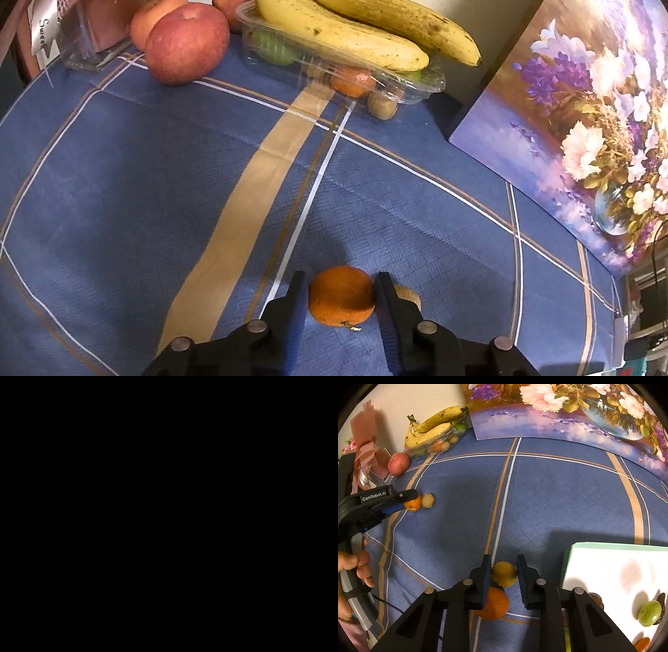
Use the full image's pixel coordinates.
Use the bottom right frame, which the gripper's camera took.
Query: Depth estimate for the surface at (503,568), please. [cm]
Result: 11.3 cm.
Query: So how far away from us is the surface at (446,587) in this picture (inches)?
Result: 5.2 in.
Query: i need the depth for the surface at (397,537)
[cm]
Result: 17.9 cm.
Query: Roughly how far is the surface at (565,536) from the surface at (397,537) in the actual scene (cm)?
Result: 27.4 cm.
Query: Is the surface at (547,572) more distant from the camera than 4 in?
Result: Yep.
